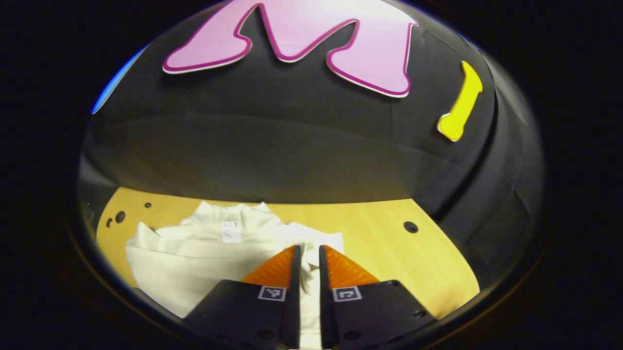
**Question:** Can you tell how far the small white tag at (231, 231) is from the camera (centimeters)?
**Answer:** 27.1

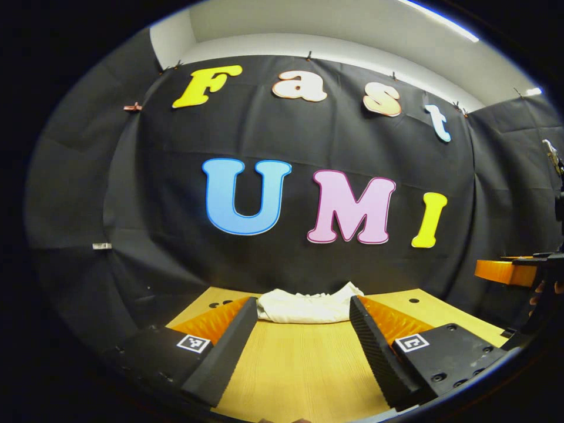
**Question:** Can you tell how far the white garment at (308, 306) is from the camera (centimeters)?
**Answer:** 66.8

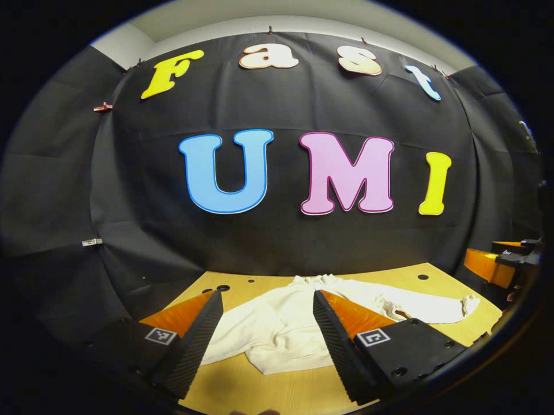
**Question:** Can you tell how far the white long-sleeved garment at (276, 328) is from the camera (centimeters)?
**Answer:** 39.6

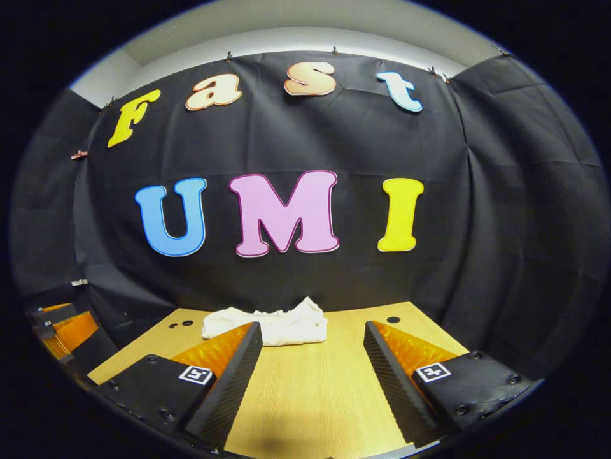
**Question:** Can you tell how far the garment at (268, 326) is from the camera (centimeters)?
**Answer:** 67.2

